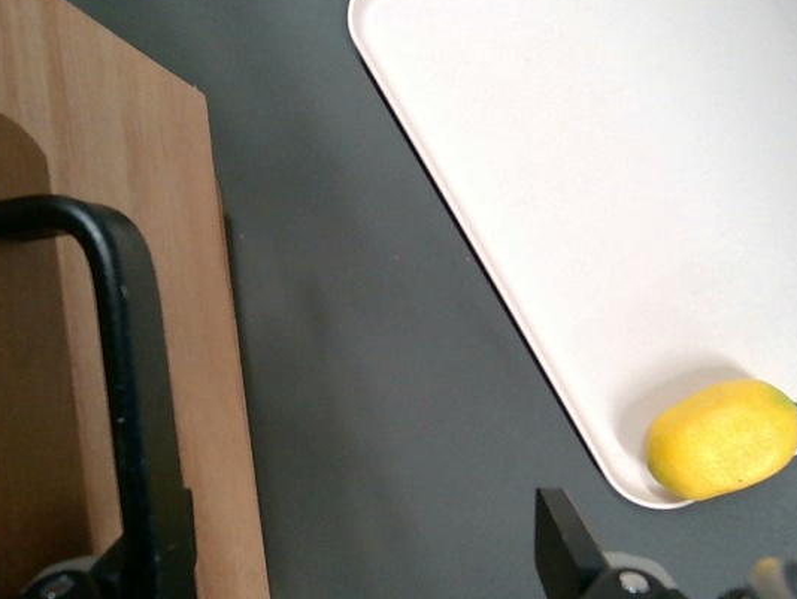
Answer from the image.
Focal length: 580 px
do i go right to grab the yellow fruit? yes
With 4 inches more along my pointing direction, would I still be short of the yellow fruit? yes
